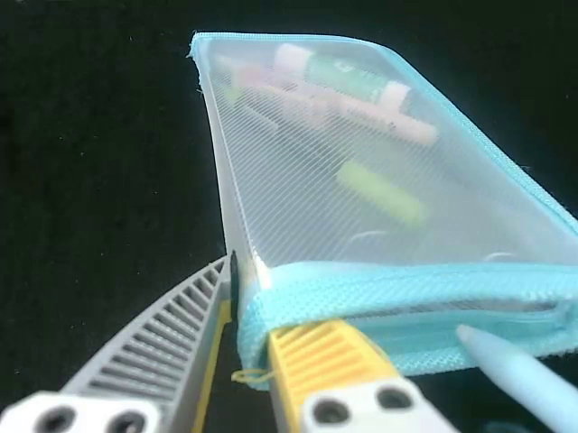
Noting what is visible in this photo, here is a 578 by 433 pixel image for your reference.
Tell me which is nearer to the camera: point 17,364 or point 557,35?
point 17,364

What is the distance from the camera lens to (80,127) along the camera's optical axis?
9.86 inches

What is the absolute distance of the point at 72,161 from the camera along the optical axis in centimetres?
24.6

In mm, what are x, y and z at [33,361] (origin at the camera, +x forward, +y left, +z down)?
(224, 133, 82)

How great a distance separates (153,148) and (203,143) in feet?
0.099

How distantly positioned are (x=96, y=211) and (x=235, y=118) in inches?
3.99

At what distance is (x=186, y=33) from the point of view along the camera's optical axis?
0.272 metres

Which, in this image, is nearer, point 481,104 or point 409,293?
point 409,293

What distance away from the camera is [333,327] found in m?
0.099

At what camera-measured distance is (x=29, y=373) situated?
0.222 m

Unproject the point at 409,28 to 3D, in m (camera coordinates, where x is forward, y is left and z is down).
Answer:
(0.289, -0.091, -0.128)

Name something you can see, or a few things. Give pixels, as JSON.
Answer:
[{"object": "mesh pouch", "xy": [360, 180]}]

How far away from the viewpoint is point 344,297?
0.352 ft

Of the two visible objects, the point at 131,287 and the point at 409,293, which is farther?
the point at 131,287

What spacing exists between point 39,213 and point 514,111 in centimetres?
31.2

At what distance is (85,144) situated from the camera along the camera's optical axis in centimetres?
24.9

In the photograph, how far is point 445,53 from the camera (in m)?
0.288

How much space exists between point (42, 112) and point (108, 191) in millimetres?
65
